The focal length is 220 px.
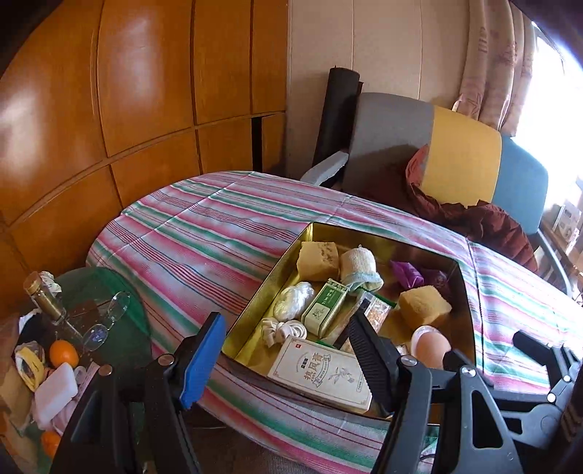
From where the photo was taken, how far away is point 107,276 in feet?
1.094

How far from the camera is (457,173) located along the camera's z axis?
745 millimetres

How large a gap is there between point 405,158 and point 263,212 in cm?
77.3

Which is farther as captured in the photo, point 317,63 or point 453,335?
point 317,63

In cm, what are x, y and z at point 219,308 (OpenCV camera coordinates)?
(-9.4, 7.7, 29.8)

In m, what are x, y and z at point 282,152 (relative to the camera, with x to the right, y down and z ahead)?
(-0.030, -0.659, 1.362)

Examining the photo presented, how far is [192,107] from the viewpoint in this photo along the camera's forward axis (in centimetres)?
67.1

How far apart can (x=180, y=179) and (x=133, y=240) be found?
0.444 meters

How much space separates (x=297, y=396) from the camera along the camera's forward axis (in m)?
0.166

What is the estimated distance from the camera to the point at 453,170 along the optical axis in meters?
0.750

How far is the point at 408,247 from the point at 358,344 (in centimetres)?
29.1

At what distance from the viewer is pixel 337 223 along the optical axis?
46.5 cm

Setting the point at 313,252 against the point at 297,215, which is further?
the point at 297,215

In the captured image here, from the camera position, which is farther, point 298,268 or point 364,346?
point 298,268

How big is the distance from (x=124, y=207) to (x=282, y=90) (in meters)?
1.145

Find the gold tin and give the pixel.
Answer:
(255, 292)

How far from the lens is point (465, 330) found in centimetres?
20.4

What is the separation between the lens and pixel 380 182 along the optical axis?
818mm
